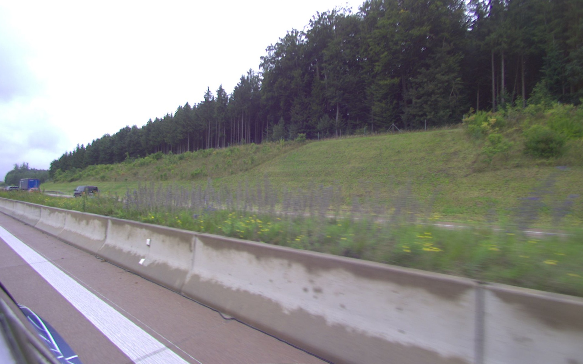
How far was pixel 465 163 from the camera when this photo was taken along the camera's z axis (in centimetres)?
2936

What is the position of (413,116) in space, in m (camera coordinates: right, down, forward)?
(20.28, -10.11, 48.69)

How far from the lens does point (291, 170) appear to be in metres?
44.4

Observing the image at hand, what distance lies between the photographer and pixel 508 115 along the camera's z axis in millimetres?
33641

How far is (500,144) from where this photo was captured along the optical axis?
2782 centimetres

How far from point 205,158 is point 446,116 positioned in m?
54.3

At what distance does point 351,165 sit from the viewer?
3872 centimetres

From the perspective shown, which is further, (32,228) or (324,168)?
(324,168)

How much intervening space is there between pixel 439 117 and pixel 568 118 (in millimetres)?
18018

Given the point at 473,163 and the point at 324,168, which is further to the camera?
the point at 324,168

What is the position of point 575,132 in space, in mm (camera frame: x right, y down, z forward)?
(25901, -4286, 27223)

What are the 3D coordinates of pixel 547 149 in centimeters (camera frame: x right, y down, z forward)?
(2154, -256, 2503)

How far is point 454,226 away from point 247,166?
172 feet

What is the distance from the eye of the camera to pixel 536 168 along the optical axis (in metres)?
24.6

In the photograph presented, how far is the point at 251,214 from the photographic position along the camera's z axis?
614 cm

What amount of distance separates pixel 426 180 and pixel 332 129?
3433 centimetres

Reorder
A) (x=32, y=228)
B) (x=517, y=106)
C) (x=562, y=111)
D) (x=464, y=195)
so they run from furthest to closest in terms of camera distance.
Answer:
(x=517, y=106), (x=562, y=111), (x=464, y=195), (x=32, y=228)

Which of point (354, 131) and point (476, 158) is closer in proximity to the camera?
point (476, 158)

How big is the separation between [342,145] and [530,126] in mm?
23887

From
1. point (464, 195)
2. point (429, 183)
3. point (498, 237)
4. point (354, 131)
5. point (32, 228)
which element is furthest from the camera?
point (354, 131)

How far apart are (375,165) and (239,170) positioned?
25.3 metres

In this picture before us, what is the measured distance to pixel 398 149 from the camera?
3898 cm

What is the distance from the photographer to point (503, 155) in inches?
1105
